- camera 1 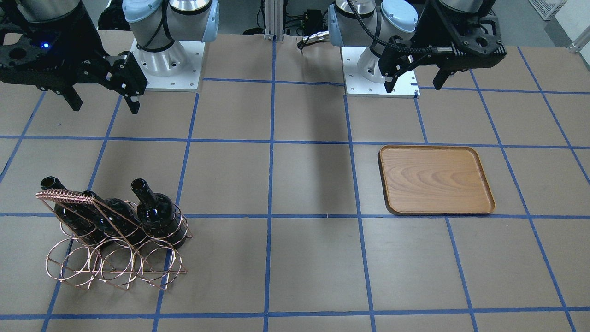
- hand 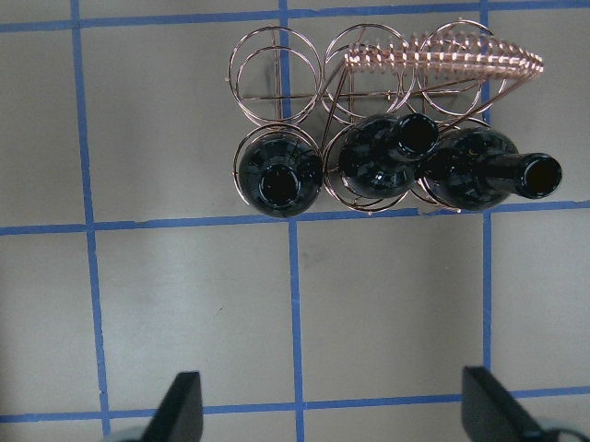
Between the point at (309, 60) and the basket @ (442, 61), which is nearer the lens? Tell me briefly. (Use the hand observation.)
The basket @ (442, 61) sits closer.
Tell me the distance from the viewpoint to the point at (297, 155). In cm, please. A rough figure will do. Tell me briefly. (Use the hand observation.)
34 cm or so.
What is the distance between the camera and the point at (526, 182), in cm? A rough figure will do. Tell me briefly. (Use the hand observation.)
Roughly 26 cm from the viewpoint.
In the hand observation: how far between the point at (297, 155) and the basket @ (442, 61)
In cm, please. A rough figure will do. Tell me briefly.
The distance is about 17 cm.
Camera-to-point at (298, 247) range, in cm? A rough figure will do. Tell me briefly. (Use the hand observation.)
The depth is 52 cm.
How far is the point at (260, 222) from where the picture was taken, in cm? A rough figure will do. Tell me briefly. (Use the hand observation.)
The depth is 52 cm.
